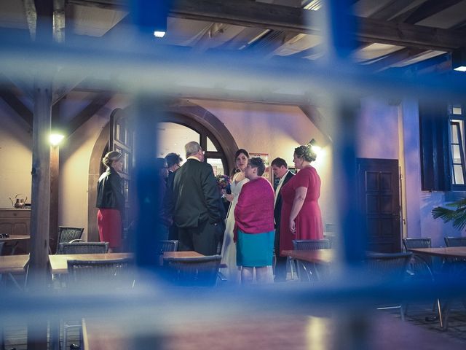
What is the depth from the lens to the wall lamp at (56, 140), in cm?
687.9
